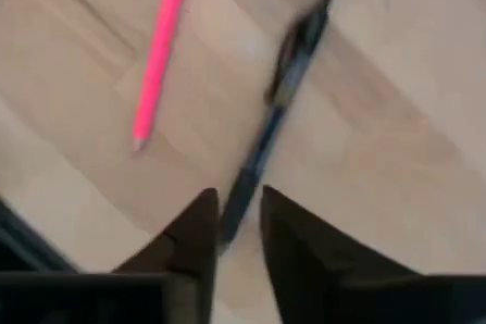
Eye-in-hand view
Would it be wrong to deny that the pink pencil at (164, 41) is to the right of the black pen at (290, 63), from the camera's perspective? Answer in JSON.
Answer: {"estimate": "no"}
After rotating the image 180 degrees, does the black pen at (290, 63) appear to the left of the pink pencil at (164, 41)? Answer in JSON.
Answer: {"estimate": "yes"}
